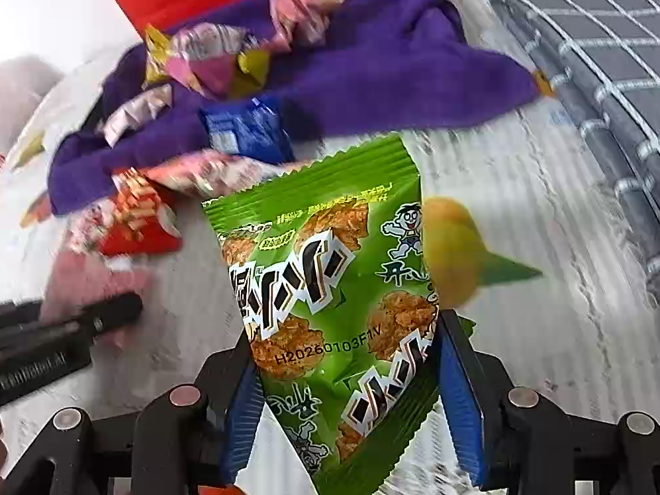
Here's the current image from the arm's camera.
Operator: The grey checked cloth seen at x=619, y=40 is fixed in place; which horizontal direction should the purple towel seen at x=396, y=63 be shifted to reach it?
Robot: right
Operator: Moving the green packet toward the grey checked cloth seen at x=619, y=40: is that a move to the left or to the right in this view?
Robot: right
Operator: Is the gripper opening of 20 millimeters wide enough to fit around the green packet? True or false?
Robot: false
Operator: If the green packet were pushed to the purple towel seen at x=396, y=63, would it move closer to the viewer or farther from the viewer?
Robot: farther
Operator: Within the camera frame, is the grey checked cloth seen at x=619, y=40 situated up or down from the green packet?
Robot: up
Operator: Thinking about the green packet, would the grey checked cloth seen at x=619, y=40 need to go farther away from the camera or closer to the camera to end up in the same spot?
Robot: closer
